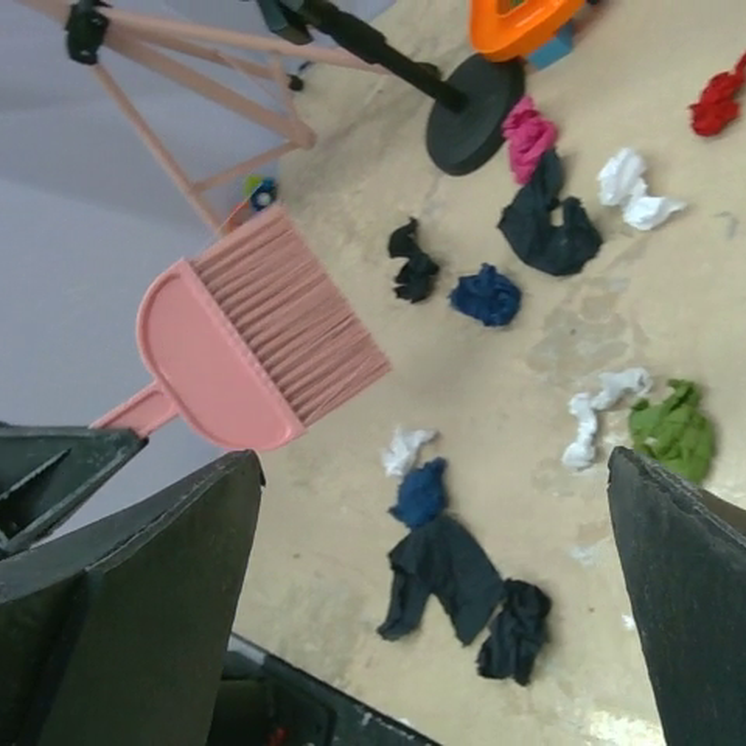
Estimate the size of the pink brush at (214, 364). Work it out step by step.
True size ≈ 14.1 cm
Endpoints: (125, 427), (332, 283)
Size in pixels = sqrt((332 - 125)^2 + (427 - 283)^2) = 252 px
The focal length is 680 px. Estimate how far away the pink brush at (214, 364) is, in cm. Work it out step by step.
Distance from the camera = focal length * true size / size in pixels = 680 * 14.1 / 252 = 38.0 cm
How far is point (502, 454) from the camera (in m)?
0.47
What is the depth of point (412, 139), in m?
0.66
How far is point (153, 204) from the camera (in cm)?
84.3
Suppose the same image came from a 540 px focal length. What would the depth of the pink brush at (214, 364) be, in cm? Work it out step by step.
Distance from the camera = focal length * true size / size in pixels = 540 * 14.1 / 252 = 30.2 cm
